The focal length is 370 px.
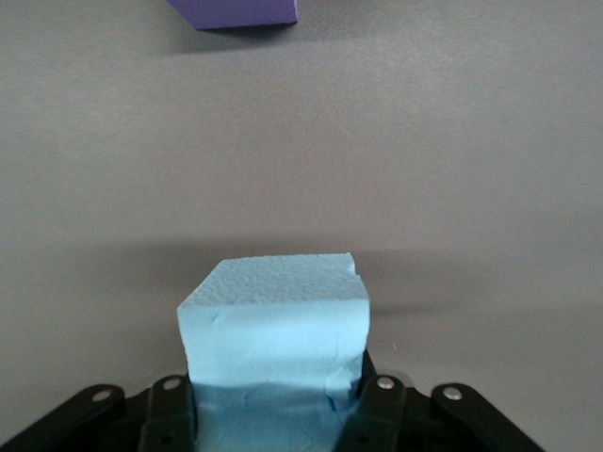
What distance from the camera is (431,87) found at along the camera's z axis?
211mm

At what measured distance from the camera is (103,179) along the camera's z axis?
227 mm

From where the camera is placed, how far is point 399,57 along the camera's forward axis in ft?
0.69

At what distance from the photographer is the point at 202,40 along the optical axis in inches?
8.28

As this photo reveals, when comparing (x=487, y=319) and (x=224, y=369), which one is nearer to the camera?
(x=224, y=369)

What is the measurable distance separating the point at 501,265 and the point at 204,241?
0.19 m

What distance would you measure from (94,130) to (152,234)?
0.07 m

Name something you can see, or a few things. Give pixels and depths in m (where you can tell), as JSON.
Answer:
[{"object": "blue block", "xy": [274, 338], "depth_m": 0.104}, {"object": "purple block", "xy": [236, 13]}]

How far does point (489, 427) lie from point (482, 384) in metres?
0.18

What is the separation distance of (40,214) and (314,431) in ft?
0.73

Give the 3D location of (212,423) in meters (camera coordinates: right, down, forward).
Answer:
(-0.028, 0.059, 0.110)

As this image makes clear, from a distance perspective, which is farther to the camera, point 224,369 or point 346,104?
point 346,104

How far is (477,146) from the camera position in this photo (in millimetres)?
216

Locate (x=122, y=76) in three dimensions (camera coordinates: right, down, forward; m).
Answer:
(-0.109, -0.090, 0.216)

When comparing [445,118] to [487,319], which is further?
[487,319]

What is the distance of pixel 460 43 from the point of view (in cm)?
20.6

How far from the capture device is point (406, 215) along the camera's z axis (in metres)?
0.23

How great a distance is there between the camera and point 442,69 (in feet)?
0.69
